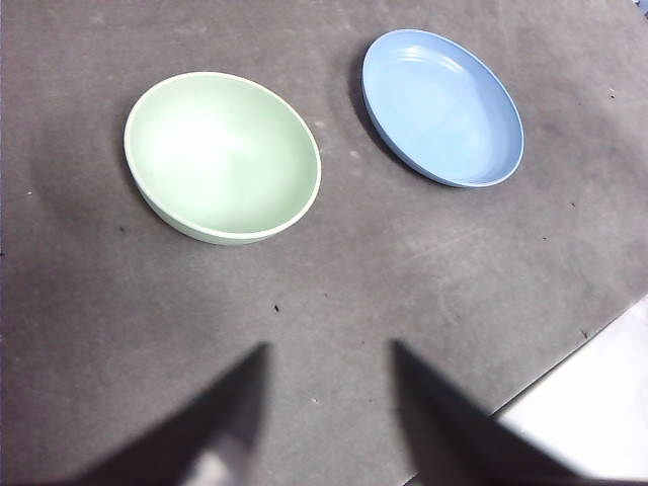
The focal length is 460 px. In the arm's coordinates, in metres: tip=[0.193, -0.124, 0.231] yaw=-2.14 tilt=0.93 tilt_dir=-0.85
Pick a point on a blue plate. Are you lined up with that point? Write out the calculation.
Blue plate: pixel (442, 107)
Spot straight below the gripper: (220, 446)
Offset right in the image ≈ 0.202 m
Offset up in the image ≈ 0.352 m
Image right, in the arm's axes = (cos(yaw), sin(yaw)) = (cos(-2.14), sin(-2.14)) = (-0.539, -0.842)
Image up, in the arm's axes = (-sin(yaw), cos(yaw)) = (0.842, -0.539)
Move = offset right × image right + offset up × image up = 0.202 × (-0.539, -0.842) + 0.352 × (0.842, -0.539) = (0.188, -0.360) m
Target = tip + move = (0.193, -0.124) + (0.188, -0.360) = (0.381, -0.484) m
Distance to move = √(0.188² + (-0.360)²) = 0.406 m
Lined up (within 0.02 m)? 0.406 ≥ 0.02, so no
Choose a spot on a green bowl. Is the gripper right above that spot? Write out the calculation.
Green bowl: pixel (223, 155)
Spot straight below the gripper: (220, 446)
Offset right in the image ≈ -0.026 m
Offset up in the image ≈ 0.214 m
Image right, in the arm's axes = (cos(yaw), sin(yaw)) = (cos(-2.14), sin(-2.14)) = (-0.539, -0.842)
Image up, in the arm's axes = (-sin(yaw), cos(yaw)) = (0.842, -0.539)
Move = offset right × image right + offset up × image up = -0.026 × (-0.539, -0.842) + 0.214 × (0.842, -0.539) = (0.194, -0.093) m
Target = tip + move = (0.193, -0.124) + (0.194, -0.093) = (0.387, -0.217) m
Distance to move = √(0.194² + (-0.093)²) = 0.215 m
Lined up (within 0.02 m)? 0.215 ≥ 0.02, so no
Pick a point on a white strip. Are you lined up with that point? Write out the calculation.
White strip: pixel (596, 406)
Spot straight below the gripper: (220, 446)
Offset right in the image ≈ 0.345 m
Offset up in the image ≈ 0.047 m
Image right, in the arm's axes = (cos(yaw), sin(yaw)) = (cos(-2.14), sin(-2.14)) = (-0.539, -0.842)
Image up, in the arm's axes = (-sin(yaw), cos(yaw)) = (0.842, -0.539)
Move = offset right × image right + offset up × image up = 0.345 × (-0.539, -0.842) + 0.047 × (0.842, -0.539) = (-0.146, -0.316) m
Target = tip + move = (0.193, -0.124) + (-0.146, -0.316) = (0.047, -0.440) m
Distance to move = √((-0.146)² + (-0.316)²) = 0.348 m
Lined up (within 0.02 m)? 0.348 ≥ 0.02, so no
